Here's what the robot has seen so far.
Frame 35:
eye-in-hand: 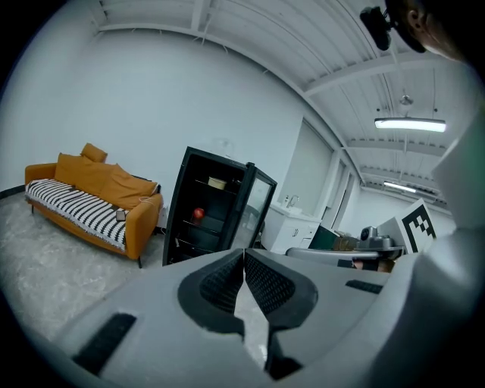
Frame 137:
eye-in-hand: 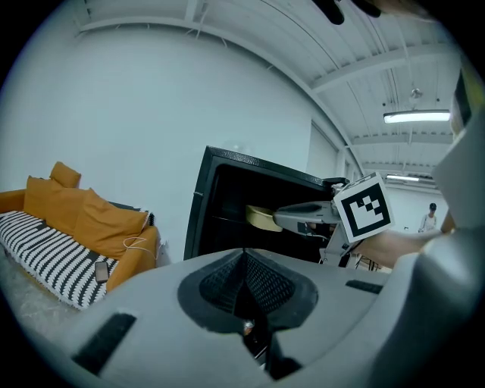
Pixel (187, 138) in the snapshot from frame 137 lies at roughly 836 mm from the camera.
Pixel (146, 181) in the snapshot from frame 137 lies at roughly 740 mm from the camera.
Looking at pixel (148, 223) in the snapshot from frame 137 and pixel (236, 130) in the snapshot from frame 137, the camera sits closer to pixel (148, 223) in the snapshot from frame 137.
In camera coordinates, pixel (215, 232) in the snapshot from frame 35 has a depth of 907 mm.
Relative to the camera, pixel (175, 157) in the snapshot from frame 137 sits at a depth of 820 mm.
